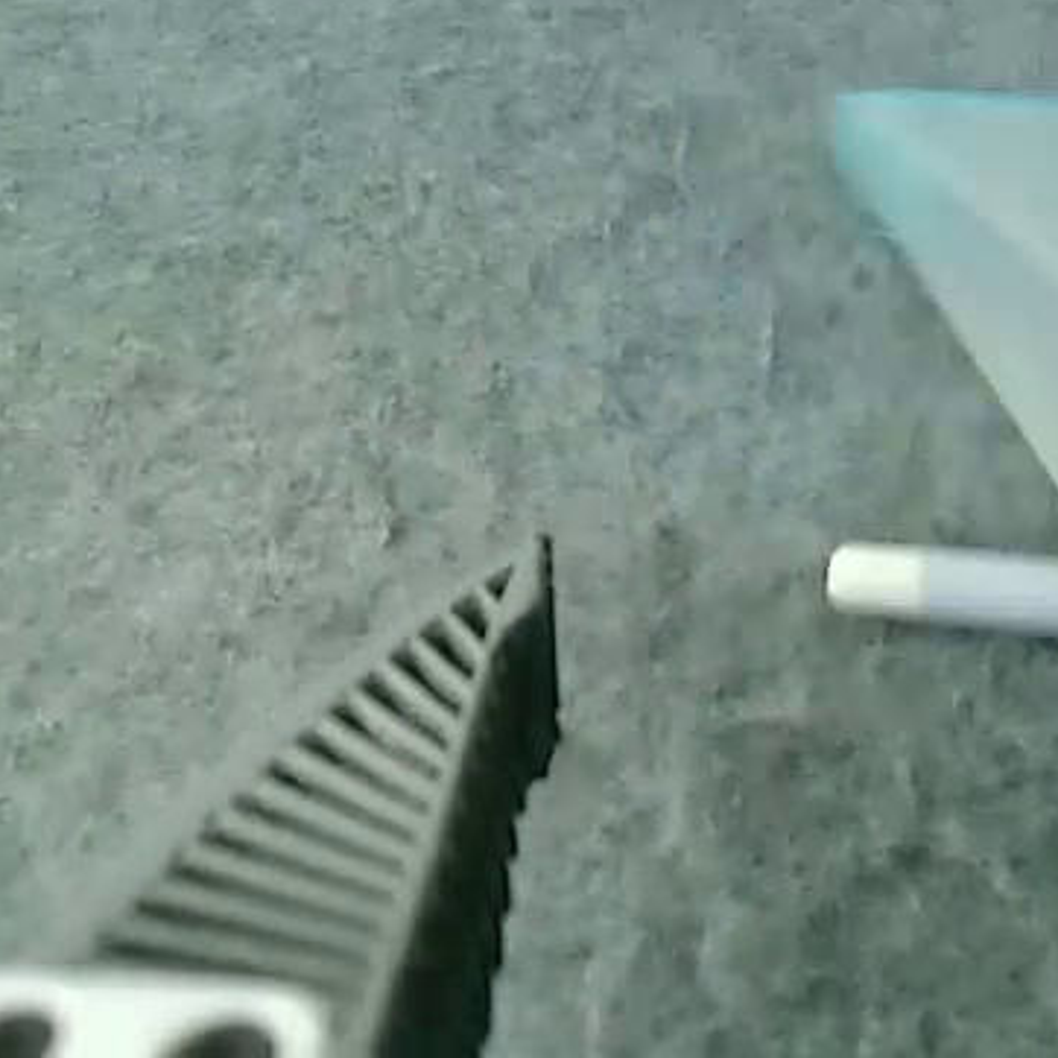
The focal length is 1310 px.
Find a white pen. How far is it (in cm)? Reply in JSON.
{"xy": [977, 591], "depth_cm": 21.8}
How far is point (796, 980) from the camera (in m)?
0.193
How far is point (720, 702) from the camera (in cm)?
21.4
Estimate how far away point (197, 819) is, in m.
0.090
